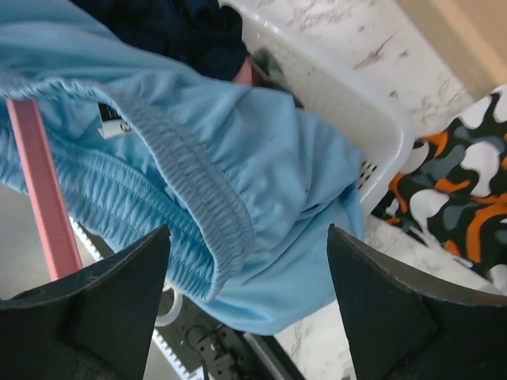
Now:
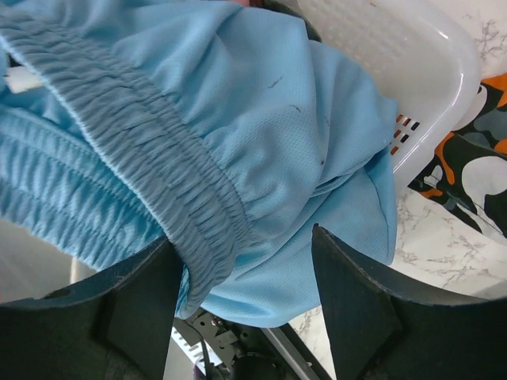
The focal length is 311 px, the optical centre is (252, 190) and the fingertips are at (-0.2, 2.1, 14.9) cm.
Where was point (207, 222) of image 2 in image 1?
[227, 229]
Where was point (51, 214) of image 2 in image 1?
[117, 222]
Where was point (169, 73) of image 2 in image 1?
[204, 129]
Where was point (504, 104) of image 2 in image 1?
[438, 154]
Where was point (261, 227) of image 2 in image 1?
[264, 237]
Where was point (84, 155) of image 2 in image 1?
[141, 182]
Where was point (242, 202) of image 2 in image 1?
[251, 217]
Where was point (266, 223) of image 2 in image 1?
[267, 234]
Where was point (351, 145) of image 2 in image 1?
[327, 180]
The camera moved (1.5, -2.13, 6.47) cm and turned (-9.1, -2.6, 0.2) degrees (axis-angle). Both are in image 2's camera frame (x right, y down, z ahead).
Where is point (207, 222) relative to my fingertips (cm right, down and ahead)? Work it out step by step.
Match in image 1: (227, 229)
Lens distortion: small
Corrected for the turn = (227, 229) rotated by (9.1, 2.6, -0.2) degrees = (241, 179)
Shift in y = 179 − 222 = -43 px
Pixels from centre = 179 − 190 = -11 px
Depth = (focal length × move down − pixels from centre × move ahead) ÷ shift = (311 × (-2.13) − (-11) × 6.47) ÷ (-43) = (-662.43 − (-71.17)) ÷ (-43) = -591.26 ÷ (-43) = 13.8 cm
Right of the camera = (x − centre x) × depth ÷ focal length = (207 − 252) × 13.8 ÷ 311 = -2.0 cm
Down from the camera = (y − centre y) × depth ÷ focal length = (222 − 190) × 13.8 ÷ 311 = 1.4 cm
From the fingertips = (right, down, depth) − fingertips = (-2.0, 1.4, 13.8) − (-0.2, 2.1, 14.9) = (-1.8, -0.7, -1.1) cm
Between the fingers? maybe
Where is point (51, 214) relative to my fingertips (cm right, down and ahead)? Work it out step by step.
Match in image 1: (117, 222)
Lens distortion: small
Corrected for the turn = (117, 222) rotated by (9.1, 2.6, -0.2) degrees = (134, 173)
Shift in x = 134 − 51 = 83 px
Pixels from centre = 134 − 252 = -118 px
Depth = (focal length × move right − pixels from centre × move ahead) ÷ shift = (311 × 1.5 − (-118) × 6.47) ÷ 83 = (466.5 − (-763.46)) ÷ 83 = 1229.96 ÷ 83 = 14.8 cm
Right of the camera = (x − centre x) × depth ÷ focal length = (51 − 252) × 14.8 ÷ 311 = -9.6 cm
Down from the camera = (y − centre y) × depth ÷ focal length = (214 − 190) × 14.8 ÷ 311 = 1.1 cm
From the fingertips = (right, down, depth) − fingertips = (-9.6, 1.1, 14.8) − (-0.2, 2.1, 14.9) = (-9.4, -1.0, -0.1) cm
Between the fingers? no
